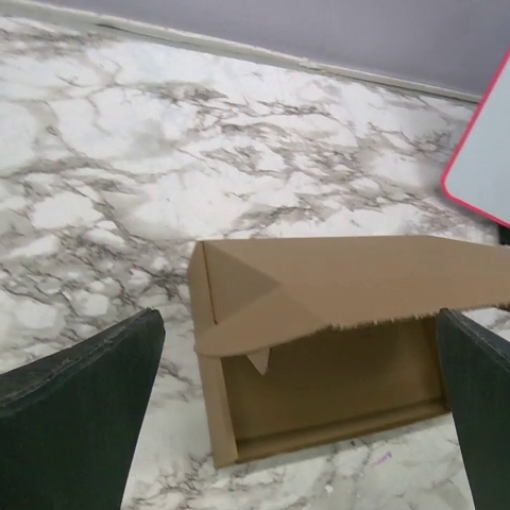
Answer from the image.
1. Tell me how much farther the gripper must advance to line up with the cardboard at (315, 308).
A) 2.2 inches
B) 1.3 inches
C) 0.5 inches
D) 0.8 inches
B
